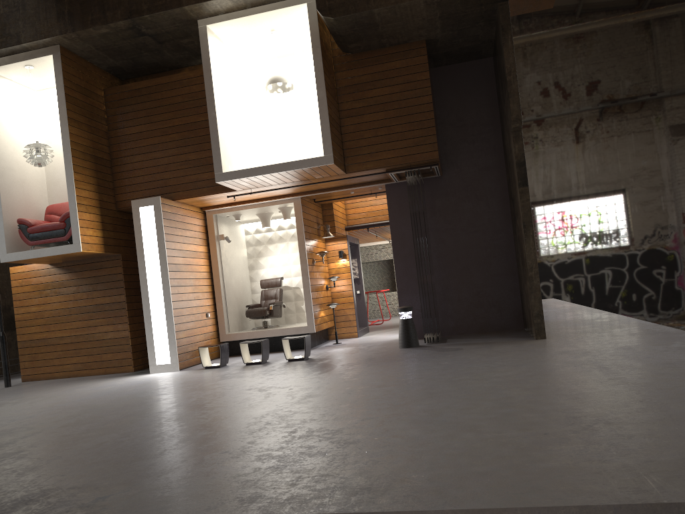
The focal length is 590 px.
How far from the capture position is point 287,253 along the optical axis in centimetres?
1350

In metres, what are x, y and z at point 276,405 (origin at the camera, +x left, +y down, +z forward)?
(0.65, 1.18, 5.89)

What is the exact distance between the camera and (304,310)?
13.4 m

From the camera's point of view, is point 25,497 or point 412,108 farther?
point 412,108

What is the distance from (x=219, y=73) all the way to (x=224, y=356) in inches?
190

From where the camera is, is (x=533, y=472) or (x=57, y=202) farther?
(x=57, y=202)

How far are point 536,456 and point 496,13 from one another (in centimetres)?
791

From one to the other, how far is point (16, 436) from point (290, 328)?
20.8ft

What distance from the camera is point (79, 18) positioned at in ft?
31.6

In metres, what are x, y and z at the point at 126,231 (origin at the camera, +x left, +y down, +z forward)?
(4.15, -1.05, 11.35)

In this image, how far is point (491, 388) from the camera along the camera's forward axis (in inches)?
218

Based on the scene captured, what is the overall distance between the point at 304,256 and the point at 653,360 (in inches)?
275

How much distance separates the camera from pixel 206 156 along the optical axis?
35.2ft

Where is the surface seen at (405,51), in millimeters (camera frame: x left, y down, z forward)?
(-1060, -3936, 9938)

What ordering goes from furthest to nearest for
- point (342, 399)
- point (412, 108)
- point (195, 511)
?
point (412, 108) → point (342, 399) → point (195, 511)

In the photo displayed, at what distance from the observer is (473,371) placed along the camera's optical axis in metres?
6.63

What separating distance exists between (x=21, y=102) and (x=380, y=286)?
1360 cm

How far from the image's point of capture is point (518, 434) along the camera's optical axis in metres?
3.86

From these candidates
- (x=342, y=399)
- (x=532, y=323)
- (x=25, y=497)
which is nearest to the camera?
(x=25, y=497)

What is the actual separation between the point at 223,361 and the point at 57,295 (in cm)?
383

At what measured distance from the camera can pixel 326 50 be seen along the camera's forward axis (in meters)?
9.73

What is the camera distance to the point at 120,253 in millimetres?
11099
